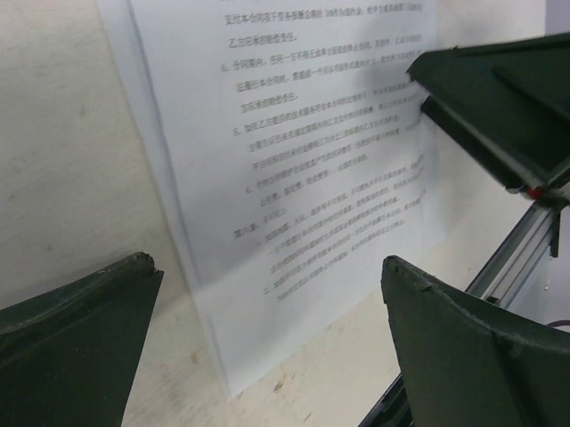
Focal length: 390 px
| tool tip to the aluminium rail at (518,249) (centimetres) | 42.7 |
| forward distance from the gripper tips along the approach axis to the files at (305,133) (centimetres) | 7.3 |
